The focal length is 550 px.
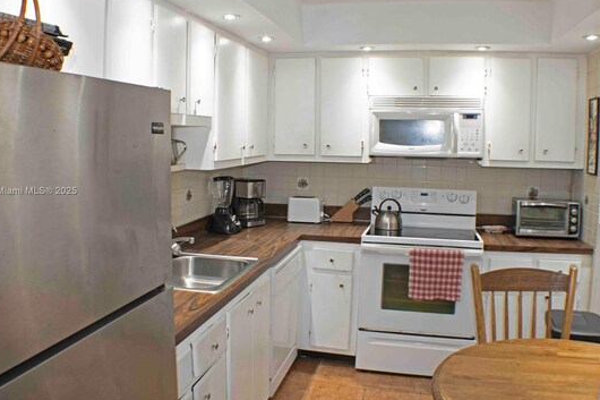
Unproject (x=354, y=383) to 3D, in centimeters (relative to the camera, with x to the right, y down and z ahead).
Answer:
(36, 120, 367)

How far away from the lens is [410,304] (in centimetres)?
369

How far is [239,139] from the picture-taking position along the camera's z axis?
355 centimetres

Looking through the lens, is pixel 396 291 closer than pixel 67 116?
No

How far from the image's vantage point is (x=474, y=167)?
4272 mm

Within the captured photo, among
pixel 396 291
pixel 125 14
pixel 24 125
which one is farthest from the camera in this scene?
pixel 396 291

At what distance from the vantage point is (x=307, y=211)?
4.33 meters

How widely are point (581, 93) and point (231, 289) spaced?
9.34 ft

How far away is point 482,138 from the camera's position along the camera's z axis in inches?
154

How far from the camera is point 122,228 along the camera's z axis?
1.39 metres

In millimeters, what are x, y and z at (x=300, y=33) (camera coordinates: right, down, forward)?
(4, -1145, 3801)

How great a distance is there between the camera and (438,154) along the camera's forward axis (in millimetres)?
3963

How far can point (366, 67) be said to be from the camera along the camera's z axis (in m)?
4.03

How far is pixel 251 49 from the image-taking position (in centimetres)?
380

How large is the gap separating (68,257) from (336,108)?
10.2ft

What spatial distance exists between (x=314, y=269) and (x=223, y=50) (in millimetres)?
1584

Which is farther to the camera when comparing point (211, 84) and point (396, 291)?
point (396, 291)

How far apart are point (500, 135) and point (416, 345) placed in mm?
1568

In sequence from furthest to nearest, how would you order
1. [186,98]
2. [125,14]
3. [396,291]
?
[396,291] > [186,98] > [125,14]

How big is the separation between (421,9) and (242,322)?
2.39 meters

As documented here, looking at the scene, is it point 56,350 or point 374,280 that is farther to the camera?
point 374,280

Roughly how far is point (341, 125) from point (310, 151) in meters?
0.30

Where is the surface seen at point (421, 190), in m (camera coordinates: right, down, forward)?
(0.90, -0.07, 4.09)
